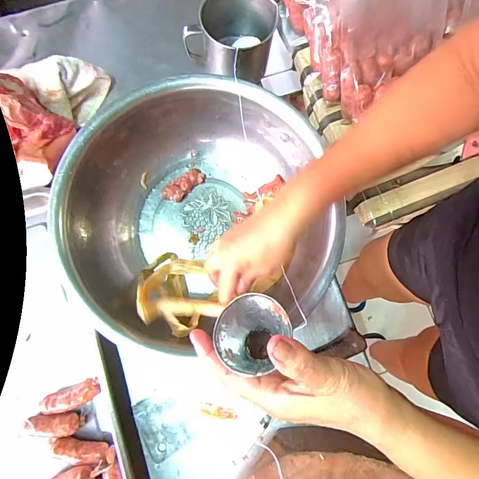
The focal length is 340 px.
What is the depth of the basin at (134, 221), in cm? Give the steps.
Edge pixels: (47, 219), (346, 219)
Physical size ≈ 44.3 cm
Size in the image = 346 - 47 = 299 px
Distance = focal length × physical size / size in the image = 340 × 44.3 / 299 = 50.4 cm
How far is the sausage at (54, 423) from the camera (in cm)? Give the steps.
Edge pixels: (23, 426), (84, 421)
Physical size ≈ 8.7 cm
Size in the image = √((84 - 23)² + (426 - 421)²) = 61 px
Distance = focal length × physical size / size in the image = 340 × 8.7 / 61 = 48.5 cm
